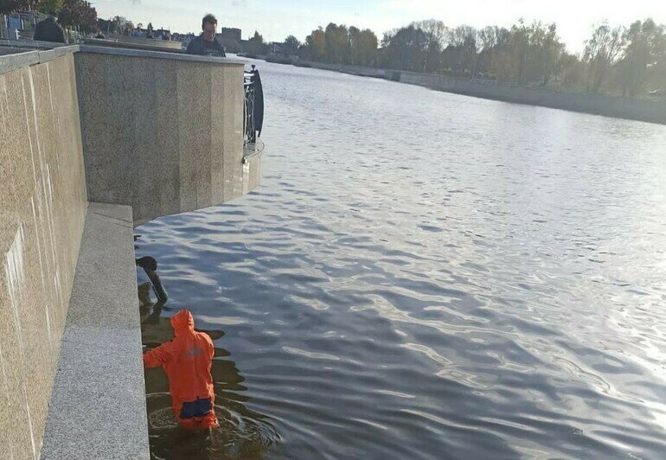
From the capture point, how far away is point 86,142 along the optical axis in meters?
7.45

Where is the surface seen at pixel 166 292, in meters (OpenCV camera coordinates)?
(-2.42, 0.91, 9.17)

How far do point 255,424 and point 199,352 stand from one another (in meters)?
1.43

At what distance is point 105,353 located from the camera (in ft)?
14.9

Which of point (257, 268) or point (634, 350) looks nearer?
point (634, 350)

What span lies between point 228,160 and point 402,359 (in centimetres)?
376

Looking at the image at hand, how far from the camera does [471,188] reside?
19.0 meters

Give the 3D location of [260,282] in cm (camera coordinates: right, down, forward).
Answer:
(-115, 83, 1005)

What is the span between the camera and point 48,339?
3.78 meters

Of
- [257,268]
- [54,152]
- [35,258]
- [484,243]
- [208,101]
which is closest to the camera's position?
[35,258]

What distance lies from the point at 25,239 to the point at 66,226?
6.17ft

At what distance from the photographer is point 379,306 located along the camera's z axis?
9.46 meters

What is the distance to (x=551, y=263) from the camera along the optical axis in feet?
39.8

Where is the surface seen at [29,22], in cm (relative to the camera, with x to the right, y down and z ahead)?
(-1174, -802, 2439)

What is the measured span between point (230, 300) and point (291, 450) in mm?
3633

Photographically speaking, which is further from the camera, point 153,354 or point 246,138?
point 246,138

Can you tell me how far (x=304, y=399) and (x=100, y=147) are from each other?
12.5 feet

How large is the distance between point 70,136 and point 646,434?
6.70 m

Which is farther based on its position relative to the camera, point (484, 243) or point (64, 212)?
point (484, 243)

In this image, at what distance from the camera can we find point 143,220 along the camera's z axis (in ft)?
26.4

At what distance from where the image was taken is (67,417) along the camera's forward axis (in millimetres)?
3715

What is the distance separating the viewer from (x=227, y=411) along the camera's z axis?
6.46 m

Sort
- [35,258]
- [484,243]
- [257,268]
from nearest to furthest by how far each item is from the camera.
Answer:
[35,258], [257,268], [484,243]
